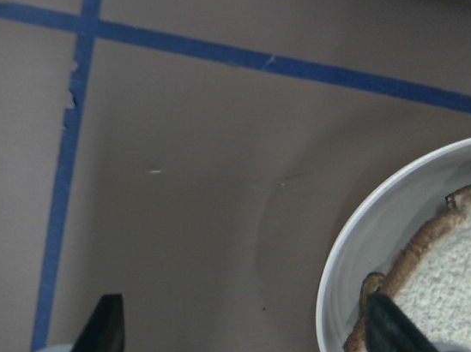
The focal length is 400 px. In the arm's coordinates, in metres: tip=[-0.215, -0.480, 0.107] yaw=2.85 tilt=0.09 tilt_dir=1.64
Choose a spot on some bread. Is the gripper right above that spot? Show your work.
Bread: at (433, 281)
Where the gripper would land: (227, 231)
Error right in the image: about 0.115 m
Error up in the image: about -0.026 m
Image right, in the arm's axes = (cos(yaw), sin(yaw)) = (cos(2.85), sin(2.85)) = (-0.958, 0.287)
Image up, in the arm's axes = (-sin(yaw), cos(yaw)) = (-0.287, -0.958)
Move = error right * image right + error up * image up = 0.115 * (-0.958, 0.287) + (-0.026) * (-0.287, -0.958) = (-0.103, 0.058) m
New position = tip + move = (-0.215, -0.480) + (-0.103, 0.058) = (-0.318, -0.422) m
Distance to move = sqrt((-0.103)^2 + 0.058^2) = 0.118 m
Lined up (within 0.02 m)? 0.118 >= 0.02, so no
